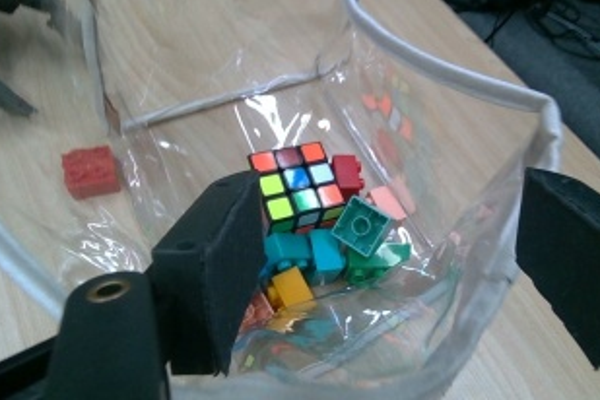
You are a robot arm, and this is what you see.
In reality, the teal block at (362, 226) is 1.3 inches wide.
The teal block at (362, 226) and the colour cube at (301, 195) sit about 1.8 inches from each other.
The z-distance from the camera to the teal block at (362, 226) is 11.6 inches.
